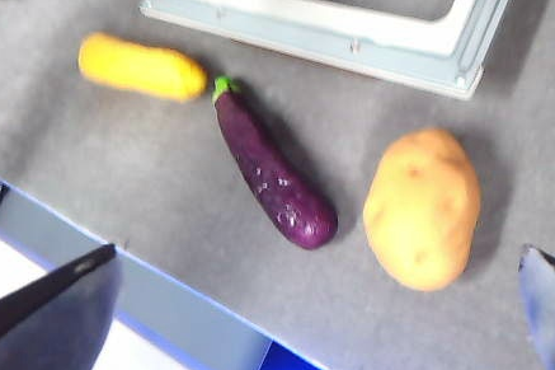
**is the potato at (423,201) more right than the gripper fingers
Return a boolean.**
True

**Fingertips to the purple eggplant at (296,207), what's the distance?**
Roughly 23.7 centimetres

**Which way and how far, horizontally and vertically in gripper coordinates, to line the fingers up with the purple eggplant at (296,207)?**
Left by 1.6 centimetres / down by 9.7 centimetres

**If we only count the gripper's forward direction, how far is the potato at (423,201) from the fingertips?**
Roughly 16.6 centimetres

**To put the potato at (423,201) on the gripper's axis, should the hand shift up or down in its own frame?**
Down

